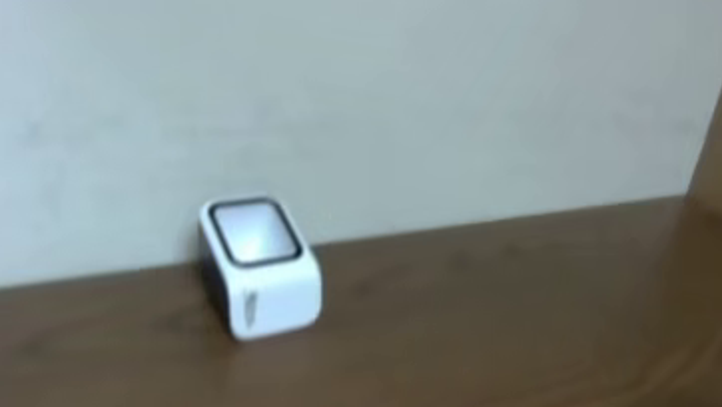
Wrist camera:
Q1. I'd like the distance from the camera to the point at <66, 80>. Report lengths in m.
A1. 0.565

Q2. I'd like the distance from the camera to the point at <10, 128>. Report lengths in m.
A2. 0.561

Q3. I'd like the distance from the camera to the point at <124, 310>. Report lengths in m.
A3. 0.598

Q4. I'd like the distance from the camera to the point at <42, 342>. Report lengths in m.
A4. 0.546

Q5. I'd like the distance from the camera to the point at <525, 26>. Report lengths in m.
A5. 0.758

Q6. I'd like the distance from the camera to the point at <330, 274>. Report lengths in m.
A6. 0.694

